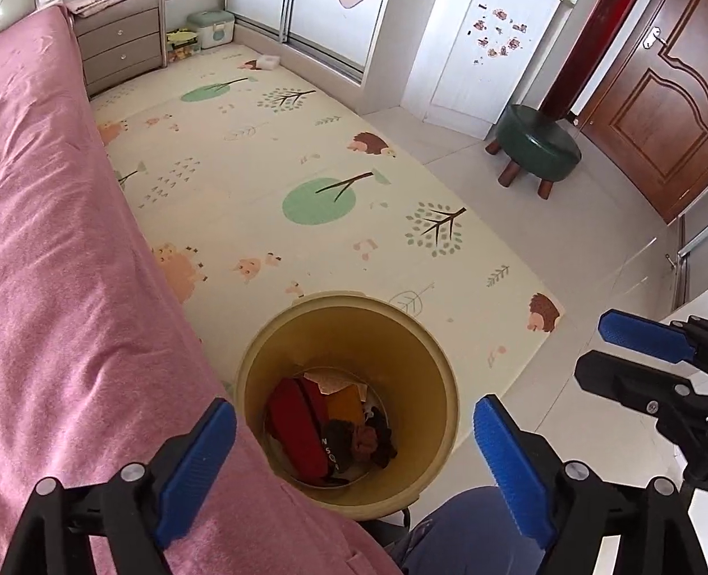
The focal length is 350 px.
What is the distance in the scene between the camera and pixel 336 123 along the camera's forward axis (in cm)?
111.6

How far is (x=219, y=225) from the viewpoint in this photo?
0.810m

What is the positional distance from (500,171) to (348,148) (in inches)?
23.63

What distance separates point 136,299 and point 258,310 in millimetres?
546

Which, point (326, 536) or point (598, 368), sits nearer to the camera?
point (598, 368)

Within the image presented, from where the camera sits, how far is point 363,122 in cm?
115.2

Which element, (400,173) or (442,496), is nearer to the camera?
(442,496)

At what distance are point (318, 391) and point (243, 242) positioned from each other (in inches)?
16.18

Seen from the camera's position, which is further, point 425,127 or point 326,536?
point 425,127

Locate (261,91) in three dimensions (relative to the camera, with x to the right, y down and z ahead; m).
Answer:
(-0.358, -0.772, 1.164)

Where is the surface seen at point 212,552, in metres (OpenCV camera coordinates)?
(-0.059, 0.107, 0.101)

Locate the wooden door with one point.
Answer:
(690, 82)

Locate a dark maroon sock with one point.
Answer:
(382,441)

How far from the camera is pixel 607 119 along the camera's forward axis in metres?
1.566

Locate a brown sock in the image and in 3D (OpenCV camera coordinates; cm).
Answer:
(340,441), at (-2.4, 26.9, 56.5)

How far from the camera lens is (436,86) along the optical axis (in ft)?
3.658

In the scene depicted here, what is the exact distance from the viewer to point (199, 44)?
131.7cm

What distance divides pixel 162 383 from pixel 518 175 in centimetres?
140.6

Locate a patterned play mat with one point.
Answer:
(298, 171)

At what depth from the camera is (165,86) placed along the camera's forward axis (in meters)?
1.124

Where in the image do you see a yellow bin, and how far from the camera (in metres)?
[427,362], 0.471 metres

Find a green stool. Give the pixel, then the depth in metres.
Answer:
[539, 149], 0.973 metres

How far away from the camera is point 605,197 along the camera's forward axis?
54.80 inches
